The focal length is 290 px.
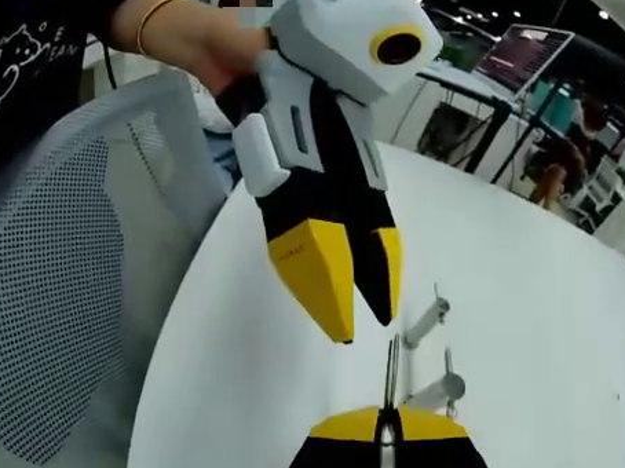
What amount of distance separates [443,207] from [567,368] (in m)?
0.301

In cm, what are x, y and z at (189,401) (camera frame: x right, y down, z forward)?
(-9.6, 11.4, 17.4)

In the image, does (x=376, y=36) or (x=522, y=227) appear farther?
(x=522, y=227)

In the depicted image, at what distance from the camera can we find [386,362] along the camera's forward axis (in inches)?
8.69

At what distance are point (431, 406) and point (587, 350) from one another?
0.330m

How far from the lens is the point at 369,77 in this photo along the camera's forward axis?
13.8 cm

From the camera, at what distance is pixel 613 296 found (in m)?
0.367

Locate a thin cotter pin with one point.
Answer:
(390, 370)

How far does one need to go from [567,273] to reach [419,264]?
341 millimetres

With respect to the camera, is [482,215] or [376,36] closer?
[376,36]

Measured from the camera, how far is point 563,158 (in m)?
1.512

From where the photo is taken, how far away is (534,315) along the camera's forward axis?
11.25 inches

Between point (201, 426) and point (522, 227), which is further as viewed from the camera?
point (522, 227)

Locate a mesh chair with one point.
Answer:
[68, 299]

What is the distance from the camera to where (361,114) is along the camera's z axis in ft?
0.530

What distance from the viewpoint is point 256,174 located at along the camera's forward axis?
0.108m

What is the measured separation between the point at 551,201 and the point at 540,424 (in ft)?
6.999

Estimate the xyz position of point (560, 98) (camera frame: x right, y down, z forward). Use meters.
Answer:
(1.364, -0.896, 1.118)

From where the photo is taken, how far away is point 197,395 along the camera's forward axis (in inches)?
7.01
